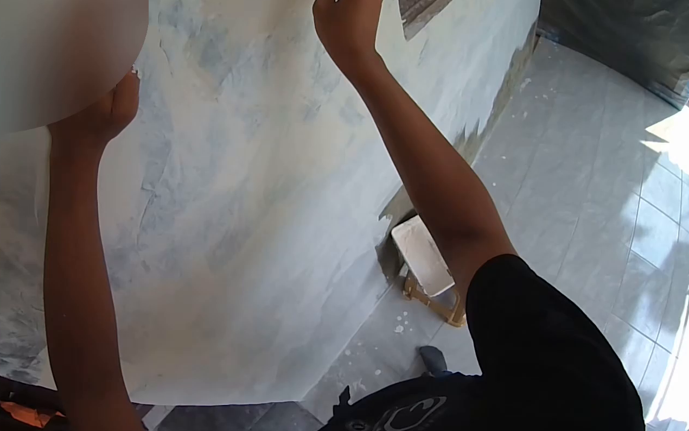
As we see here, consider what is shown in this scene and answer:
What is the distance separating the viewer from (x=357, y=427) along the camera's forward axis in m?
0.336

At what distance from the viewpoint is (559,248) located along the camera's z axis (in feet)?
4.802

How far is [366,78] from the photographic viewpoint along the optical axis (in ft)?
1.055

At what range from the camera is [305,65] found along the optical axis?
442mm

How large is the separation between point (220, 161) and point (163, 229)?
11.8cm

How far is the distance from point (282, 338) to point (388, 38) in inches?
30.64

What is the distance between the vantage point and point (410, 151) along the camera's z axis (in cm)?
33.3

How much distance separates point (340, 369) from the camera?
1.432 m

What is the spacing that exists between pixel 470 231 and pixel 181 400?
702mm

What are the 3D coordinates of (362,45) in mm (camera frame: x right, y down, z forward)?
(22, -172, 308)

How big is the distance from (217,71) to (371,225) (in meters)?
0.700

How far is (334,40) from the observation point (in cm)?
30.9

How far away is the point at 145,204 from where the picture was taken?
343mm

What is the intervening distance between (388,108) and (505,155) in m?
1.716

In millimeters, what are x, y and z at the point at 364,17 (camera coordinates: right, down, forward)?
(24, -197, 290)

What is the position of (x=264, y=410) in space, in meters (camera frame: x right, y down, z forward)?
(-0.366, 0.967, 1.405)

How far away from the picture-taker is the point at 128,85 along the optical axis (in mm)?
201

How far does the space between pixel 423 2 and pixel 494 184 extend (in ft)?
4.247
